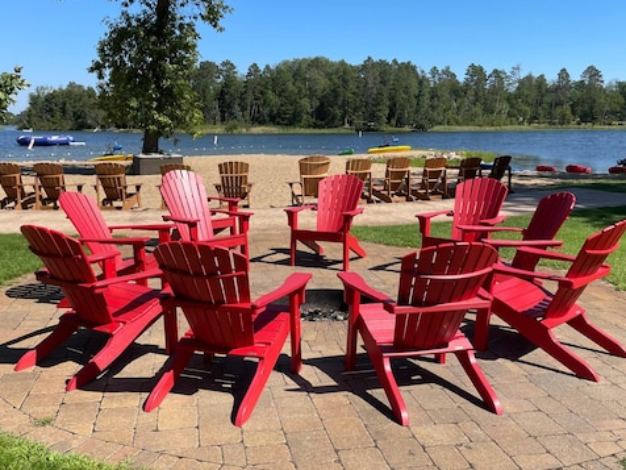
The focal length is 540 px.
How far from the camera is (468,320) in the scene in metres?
4.63

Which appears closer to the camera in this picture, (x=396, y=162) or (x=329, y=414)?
(x=329, y=414)

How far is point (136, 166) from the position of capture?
1874 centimetres

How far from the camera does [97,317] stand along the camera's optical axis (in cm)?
347

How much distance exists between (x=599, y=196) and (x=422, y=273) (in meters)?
10.9

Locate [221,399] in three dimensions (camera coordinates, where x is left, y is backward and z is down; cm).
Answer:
(55, -327, 99)

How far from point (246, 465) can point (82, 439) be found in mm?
894

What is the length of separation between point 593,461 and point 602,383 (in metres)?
0.99

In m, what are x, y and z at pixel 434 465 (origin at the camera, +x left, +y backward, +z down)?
(-0.59, -2.63, 1.11)

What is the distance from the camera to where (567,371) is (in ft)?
12.1

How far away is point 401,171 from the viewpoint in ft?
39.0

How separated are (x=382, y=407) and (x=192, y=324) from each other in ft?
3.97

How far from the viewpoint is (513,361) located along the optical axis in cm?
384

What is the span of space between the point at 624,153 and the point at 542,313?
173ft

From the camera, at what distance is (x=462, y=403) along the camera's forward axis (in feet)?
10.6

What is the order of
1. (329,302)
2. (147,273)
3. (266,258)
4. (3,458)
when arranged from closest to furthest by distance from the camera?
(3,458) < (147,273) < (329,302) < (266,258)

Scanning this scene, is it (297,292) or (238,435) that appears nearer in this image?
(238,435)

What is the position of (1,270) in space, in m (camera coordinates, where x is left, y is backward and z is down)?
(3.42, -5.96, 0.39)

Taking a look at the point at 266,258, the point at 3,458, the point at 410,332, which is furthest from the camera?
the point at 266,258

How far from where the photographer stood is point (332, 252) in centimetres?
724

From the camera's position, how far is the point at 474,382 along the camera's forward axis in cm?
325

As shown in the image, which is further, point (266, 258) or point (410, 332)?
point (266, 258)

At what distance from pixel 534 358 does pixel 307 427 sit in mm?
1882
